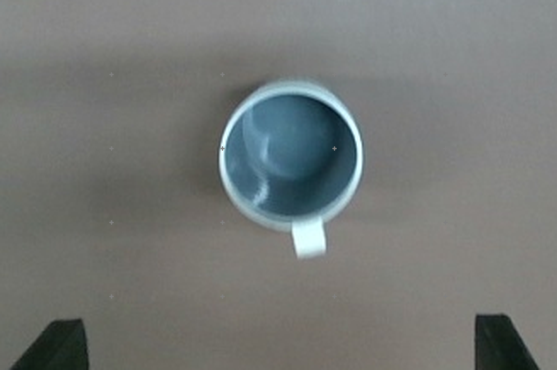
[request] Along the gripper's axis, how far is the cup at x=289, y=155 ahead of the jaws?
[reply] About 303 mm.
